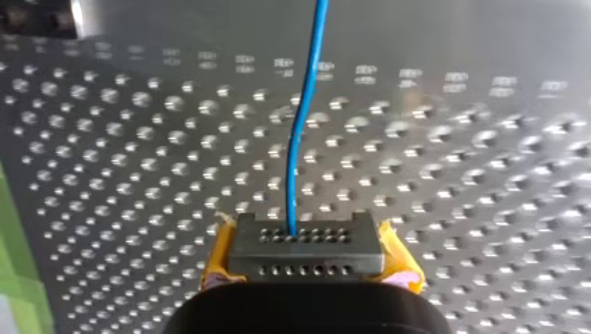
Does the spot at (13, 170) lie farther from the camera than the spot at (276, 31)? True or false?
true
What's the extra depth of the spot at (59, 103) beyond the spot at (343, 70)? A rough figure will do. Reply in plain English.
I'd say 5 centimeters.
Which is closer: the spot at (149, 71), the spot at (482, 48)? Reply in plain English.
The nearer one is the spot at (482, 48).
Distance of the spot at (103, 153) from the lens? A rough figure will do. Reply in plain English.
The depth is 26 centimeters.
